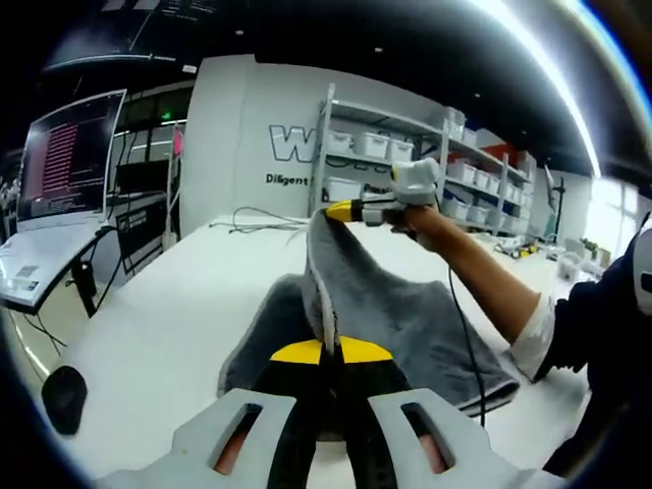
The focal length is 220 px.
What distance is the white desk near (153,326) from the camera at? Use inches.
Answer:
Somewhere near 8.5 in.
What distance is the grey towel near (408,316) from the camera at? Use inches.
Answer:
Somewhere near 12.8 in.
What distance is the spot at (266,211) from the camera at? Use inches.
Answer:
Somewhere near 105.4 in.
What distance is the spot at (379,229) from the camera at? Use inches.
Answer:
Somewhere near 41.5 in.
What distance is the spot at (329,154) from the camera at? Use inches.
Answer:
Somewhere near 80.4 in.
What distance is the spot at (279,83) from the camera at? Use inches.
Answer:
Somewhere near 86.8 in.
